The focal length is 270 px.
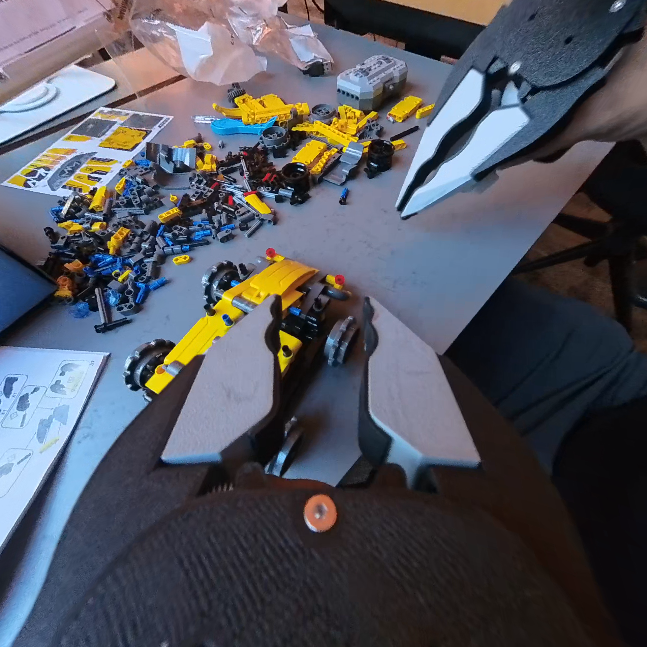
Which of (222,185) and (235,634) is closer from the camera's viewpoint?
(235,634)

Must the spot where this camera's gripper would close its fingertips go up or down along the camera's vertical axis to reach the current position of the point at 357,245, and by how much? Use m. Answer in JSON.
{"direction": "up", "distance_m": 0.063}

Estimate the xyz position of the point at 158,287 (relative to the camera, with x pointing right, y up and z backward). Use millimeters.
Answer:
(-153, 34, -252)

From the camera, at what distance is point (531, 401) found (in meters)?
0.301

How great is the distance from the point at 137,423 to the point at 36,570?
0.626 feet

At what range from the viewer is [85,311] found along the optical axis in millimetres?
237

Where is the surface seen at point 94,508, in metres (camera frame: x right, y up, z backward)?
(-0.045, -0.037, -0.054)

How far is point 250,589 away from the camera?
41 millimetres

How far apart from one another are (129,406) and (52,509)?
0.069 m

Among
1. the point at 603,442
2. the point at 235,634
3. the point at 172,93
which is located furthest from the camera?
the point at 172,93

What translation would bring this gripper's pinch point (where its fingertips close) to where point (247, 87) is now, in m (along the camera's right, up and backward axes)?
(-0.121, 0.361, -0.280)

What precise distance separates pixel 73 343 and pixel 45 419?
0.061 meters

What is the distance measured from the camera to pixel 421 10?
0.443 metres

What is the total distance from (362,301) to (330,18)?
780mm

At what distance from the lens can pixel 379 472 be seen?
60 millimetres

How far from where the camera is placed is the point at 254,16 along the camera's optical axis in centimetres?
45.1

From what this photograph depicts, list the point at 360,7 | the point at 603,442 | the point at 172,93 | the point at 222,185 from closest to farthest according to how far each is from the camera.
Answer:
the point at 603,442, the point at 222,185, the point at 172,93, the point at 360,7

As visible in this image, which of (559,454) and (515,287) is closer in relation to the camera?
(559,454)

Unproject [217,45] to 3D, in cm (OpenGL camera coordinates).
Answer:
(-14.3, 37.6, -36.8)

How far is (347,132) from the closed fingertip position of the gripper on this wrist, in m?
0.303

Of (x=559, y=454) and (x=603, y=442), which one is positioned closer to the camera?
(x=603, y=442)

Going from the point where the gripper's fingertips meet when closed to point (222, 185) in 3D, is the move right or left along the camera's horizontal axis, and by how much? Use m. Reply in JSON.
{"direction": "left", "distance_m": 0.117}

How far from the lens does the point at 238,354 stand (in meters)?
0.093

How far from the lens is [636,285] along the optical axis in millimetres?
285

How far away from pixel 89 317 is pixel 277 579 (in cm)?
28.3

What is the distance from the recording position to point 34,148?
368mm

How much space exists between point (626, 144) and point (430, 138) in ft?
2.762
